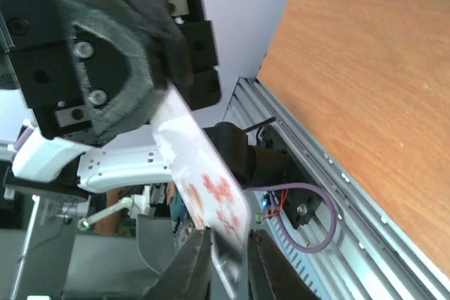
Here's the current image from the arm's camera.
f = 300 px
**how far should the hand go to the side and up or down to be in front of the white VIP card at (213, 196)**
Left 0.2 inches, up 0.6 inches.

**How much reach is still needed along the approach axis to get level with the white VIP card at (213, 196)?**
0.2 inches.

